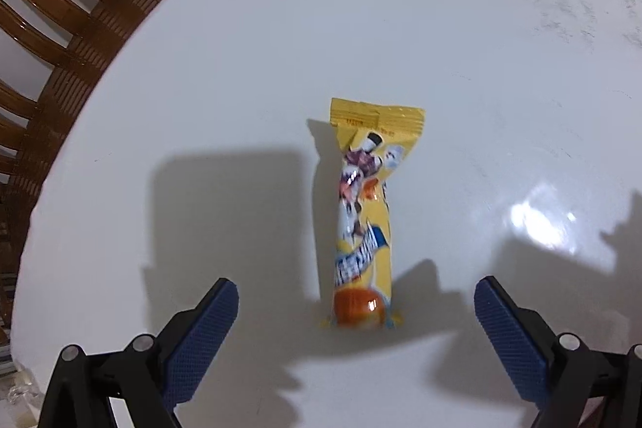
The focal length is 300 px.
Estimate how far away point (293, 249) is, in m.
0.150
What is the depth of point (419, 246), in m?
0.142
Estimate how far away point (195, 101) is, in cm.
16.4
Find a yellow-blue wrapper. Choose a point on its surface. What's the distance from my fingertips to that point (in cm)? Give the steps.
Where the fingertips would meet: at (354, 273), depth ~ 13.1 cm
Yellow-blue wrapper: at (375, 137), depth ~ 11.7 cm
Forward = object depth - fingertip depth = 11.7 - 13.1 = -1.4 cm
Right of the fingertips ~ 0.8 cm
Down from the fingertips ~ -5.8 cm
Distance = sqrt(forward**2 + right**2 + down**2) = sqrt((-1.4)**2 + 0.8**2 + (-5.8)**2) = 6.0 cm
